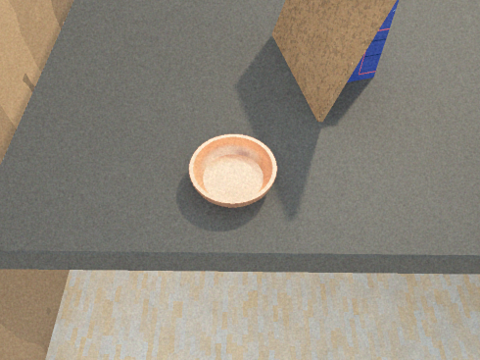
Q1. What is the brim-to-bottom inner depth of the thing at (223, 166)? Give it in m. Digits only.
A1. 0.014

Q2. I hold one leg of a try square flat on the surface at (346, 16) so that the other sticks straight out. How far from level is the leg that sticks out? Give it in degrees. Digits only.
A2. 18

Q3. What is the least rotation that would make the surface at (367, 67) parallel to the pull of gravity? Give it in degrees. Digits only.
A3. 0

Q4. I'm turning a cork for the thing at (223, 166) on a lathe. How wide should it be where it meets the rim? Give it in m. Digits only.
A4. 0.061

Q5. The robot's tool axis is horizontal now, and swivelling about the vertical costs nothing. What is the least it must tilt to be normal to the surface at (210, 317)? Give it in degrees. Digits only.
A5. 90

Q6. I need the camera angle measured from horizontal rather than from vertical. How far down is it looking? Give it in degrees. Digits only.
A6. 54

